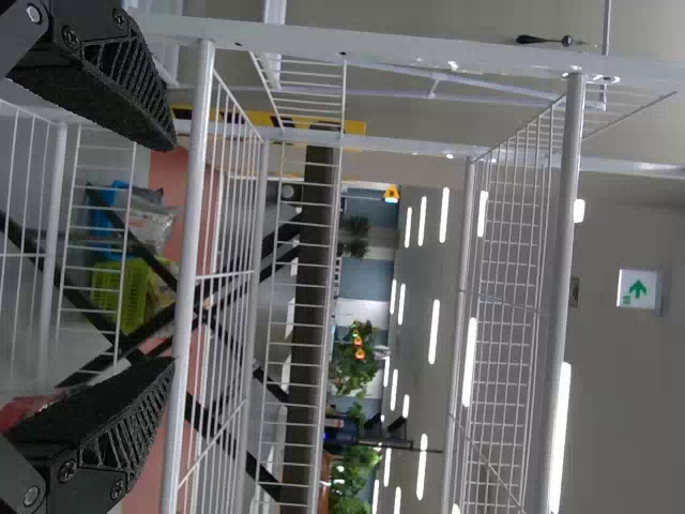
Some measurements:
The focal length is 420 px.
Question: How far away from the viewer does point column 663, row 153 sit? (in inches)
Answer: The camera is 60.1 inches from point column 663, row 153.

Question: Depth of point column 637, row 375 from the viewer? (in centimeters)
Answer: Roughly 203.1 centimeters from the viewpoint.

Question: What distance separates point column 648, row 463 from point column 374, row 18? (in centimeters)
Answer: About 228.3 centimeters apart.

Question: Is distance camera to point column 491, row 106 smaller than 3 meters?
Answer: yes

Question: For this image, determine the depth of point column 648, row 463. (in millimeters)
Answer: Estimated at 1918 millimeters.

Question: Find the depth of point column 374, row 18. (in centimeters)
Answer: Estimated at 157.4 centimeters.

